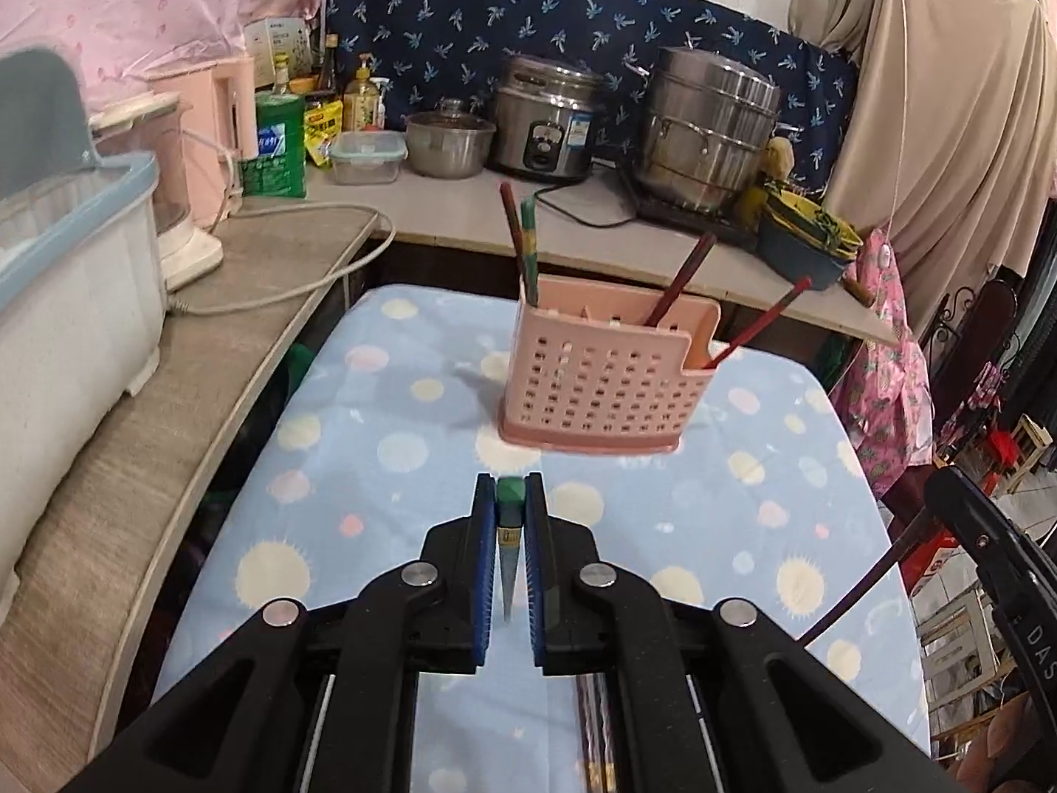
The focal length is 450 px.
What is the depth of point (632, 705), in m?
0.04
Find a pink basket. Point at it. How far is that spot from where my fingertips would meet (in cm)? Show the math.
Where the fingertips would meet: pixel (508, 485), depth ≈ 13.1 cm
Pink basket: pixel (604, 383), depth ≈ 37.3 cm
Forward = object depth − fingertip depth = 37.3 − 13.1 = 24.2 cm
Right of the fingertips ≈ 7.9 cm
Down from the fingertips ≈ -2.1 cm
Total distance = √(forward² + right² + down²) = √(24.2² + 7.9² + (-2.1)²) = 25.5 cm
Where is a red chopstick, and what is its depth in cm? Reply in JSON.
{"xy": [772, 313], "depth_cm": 34.6}
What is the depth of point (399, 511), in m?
0.35
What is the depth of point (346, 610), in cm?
6.8
